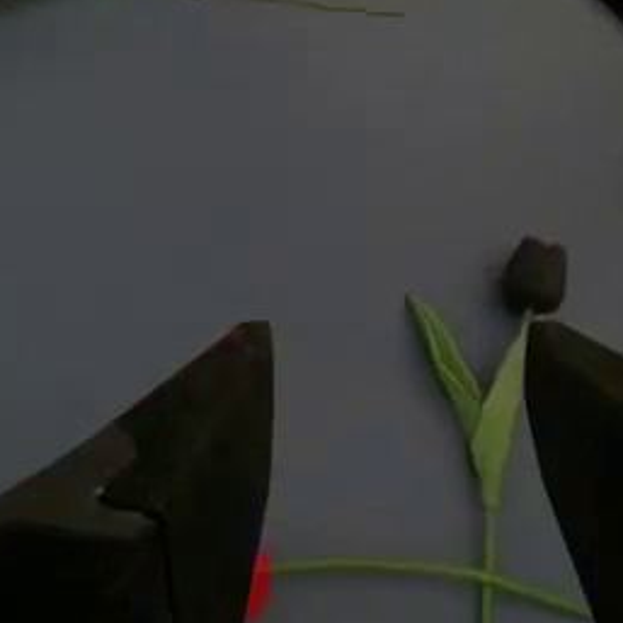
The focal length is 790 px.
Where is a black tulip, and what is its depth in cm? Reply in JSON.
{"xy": [534, 284], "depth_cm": 43.2}
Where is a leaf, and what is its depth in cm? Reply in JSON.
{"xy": [454, 374], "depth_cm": 40.5}
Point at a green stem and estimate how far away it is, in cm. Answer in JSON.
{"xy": [323, 566], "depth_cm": 33.9}
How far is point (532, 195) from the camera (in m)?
0.505
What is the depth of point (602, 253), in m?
0.500
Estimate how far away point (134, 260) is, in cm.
38.6
